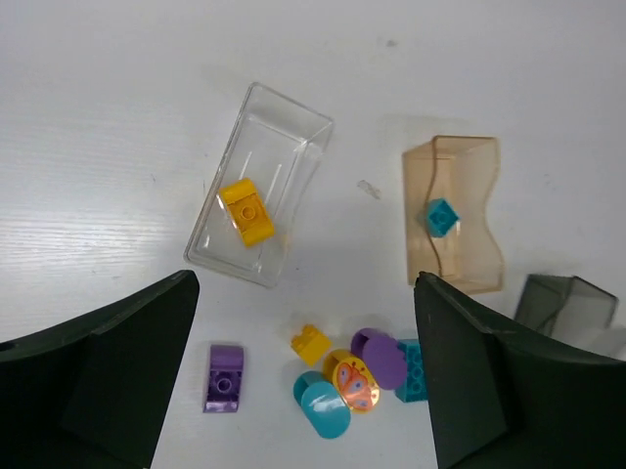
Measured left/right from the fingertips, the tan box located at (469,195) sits 7.3 inches right.
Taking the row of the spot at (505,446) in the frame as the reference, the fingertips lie above it.
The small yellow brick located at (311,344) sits 14.6 inches from the camera.
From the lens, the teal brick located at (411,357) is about 16.4 inches away.
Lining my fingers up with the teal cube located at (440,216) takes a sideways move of 5.8 inches right.
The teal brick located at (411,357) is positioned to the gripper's right.
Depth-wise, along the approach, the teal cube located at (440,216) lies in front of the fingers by 8.4 inches.
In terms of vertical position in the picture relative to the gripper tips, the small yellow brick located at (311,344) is further down.
